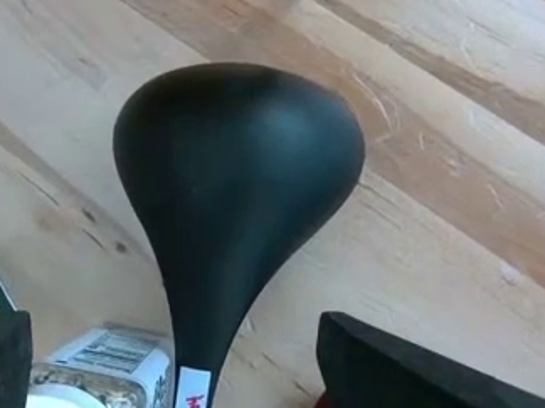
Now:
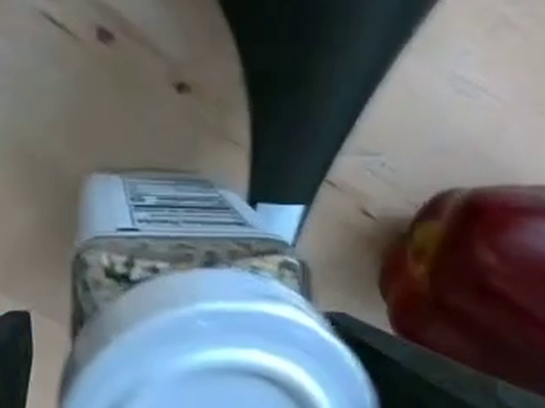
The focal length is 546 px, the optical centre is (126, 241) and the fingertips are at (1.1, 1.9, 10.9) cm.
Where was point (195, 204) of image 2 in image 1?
[123, 355]
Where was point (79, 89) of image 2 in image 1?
[102, 278]
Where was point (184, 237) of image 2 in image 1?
[86, 371]
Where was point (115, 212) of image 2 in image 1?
[69, 351]
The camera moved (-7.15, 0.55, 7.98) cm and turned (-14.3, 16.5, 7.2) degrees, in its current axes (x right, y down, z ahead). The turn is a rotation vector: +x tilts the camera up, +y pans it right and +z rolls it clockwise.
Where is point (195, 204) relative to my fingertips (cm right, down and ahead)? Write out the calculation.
Same point in image 1: (123, 355)
Lens distortion: small
Corrected for the turn = (123, 355) rotated by (14.3, -16.5, -7.2) degrees = (-31, 228)
Shift in x = -31 - 195 = -226 px
Pixels from centre = -31 - 126 = -157 px
Depth = (focal length * move right - pixels from centre * move ahead) / shift = (546 * (-7.15) - (-157) * 7.98) / (-226) = (-3903.9 - (-1252.86)) / (-226) = -2651.04 / (-226) = 11.7 cm
Right of the camera = (x - centre x) * depth / focal length = (195 - 126) * 11.7 / 546 = 1.5 cm
Down from the camera = (y - centre y) * depth / focal length = (204 - 241) * 11.7 / 546 = -0.8 cm
From the fingertips = (right, down, depth) - fingertips = (1.5, -0.8, 11.7) - (1.1, 1.9, 10.9) = (0.4, -2.7, 0.8) cm
Would the fingertips close on that exact spot? no
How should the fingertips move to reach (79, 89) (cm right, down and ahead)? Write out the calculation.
Same point in image 1: (102, 278)
Lens distortion: small
Corrected for the turn = (102, 278) rotated by (14.3, -16.5, -7.2) degrees = (-68, 152)
Shift in x = -68 - 79 = -147 px
Pixels from centre = -68 - 126 = -194 px
Depth = (focal length * move right - pixels from centre * move ahead) / shift = (546 * (-7.15) - (-194) * 7.98) / (-147) = (-3903.9 - (-1548.12)) / (-147) = -2355.78 / (-147) = 16.0 cm
Right of the camera = (x - centre x) * depth / focal length = (79 - 126) * 16.0 / 546 = -1.4 cm
Down from the camera = (y - centre y) * depth / focal length = (89 - 241) * 16.0 / 546 = -4.5 cm
From the fingertips = (right, down, depth) - fingertips = (-1.4, -4.5, 16.0) - (1.1, 1.9, 10.9) = (-2.5, -6.4, 5.1) cm
Would the fingertips close on that exact spot? no
